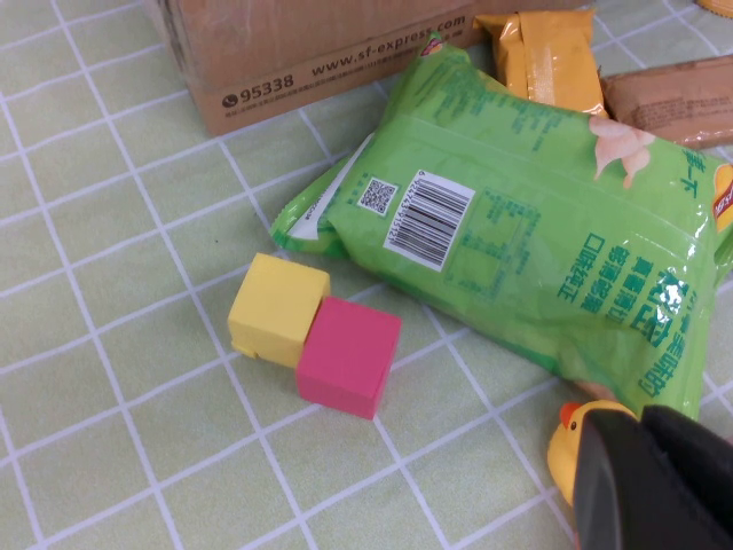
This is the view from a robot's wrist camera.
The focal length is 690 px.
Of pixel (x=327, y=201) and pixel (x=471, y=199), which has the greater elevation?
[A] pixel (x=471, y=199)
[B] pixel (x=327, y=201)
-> A
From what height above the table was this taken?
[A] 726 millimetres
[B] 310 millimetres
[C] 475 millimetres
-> B
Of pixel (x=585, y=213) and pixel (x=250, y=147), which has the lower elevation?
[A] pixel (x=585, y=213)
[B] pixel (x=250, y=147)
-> B
